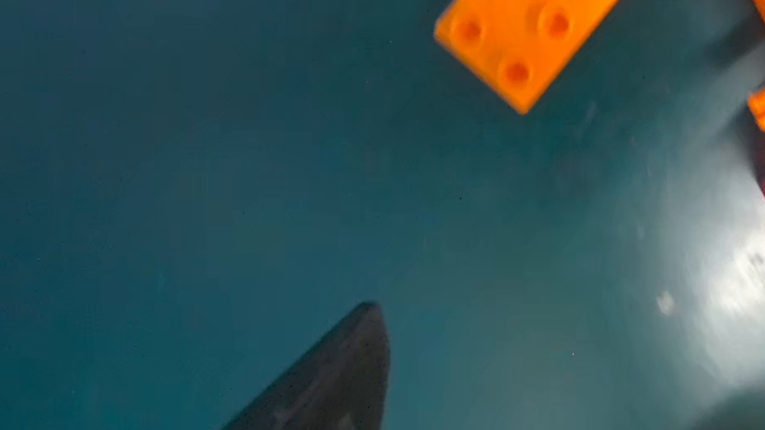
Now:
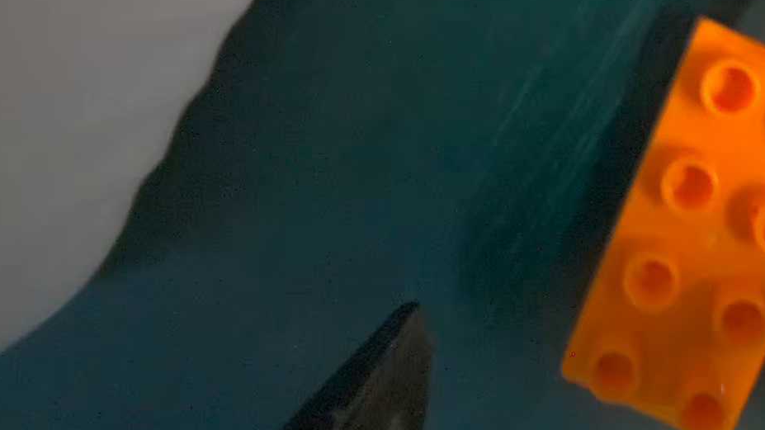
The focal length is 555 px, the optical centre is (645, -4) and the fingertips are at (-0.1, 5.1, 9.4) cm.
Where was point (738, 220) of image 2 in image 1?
out of view
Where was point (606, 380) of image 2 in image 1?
[462, 37]
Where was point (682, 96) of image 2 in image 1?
out of view
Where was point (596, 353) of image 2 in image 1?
[459, 19]
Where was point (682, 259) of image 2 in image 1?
out of view
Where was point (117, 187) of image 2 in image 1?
out of view
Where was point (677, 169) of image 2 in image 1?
out of view
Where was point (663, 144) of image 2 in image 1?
out of view
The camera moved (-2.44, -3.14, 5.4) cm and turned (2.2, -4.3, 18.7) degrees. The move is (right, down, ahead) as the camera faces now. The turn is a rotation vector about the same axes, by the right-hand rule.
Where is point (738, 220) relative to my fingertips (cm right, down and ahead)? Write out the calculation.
In image 1: out of view, so can't triangulate
Estimated depth ≈ 8.8 cm
Right of the camera ≈ 1.5 cm
Down from the camera ≈ 3.3 cm
From the fingertips = (right, down, depth) − fingertips = (1.5, 3.3, 8.8) − (-0.1, 5.1, 9.4) = (1.6, -1.8, -0.6) cm
Between the fingers? no
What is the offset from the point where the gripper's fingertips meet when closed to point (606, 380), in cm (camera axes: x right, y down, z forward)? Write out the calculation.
In image 1: (462, 37)
Lens distortion: small, but non-square pixels can throw off triangulation
Estimated depth ≈ 9.0 cm
Right of the camera ≈ -0.6 cm
Down from the camera ≈ 5.8 cm
From the fingertips = (right, down, depth) − fingertips = (-0.6, 5.8, 9.0) − (-0.1, 5.1, 9.4) = (-0.5, 0.7, -0.4) cm
Between the fingers? yes
